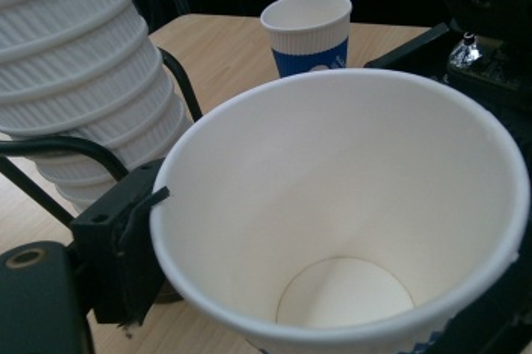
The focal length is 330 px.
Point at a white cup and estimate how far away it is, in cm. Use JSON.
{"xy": [340, 218], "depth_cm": 12.7}
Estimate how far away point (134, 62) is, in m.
0.139
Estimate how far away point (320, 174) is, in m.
0.117
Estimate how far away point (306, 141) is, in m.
0.109
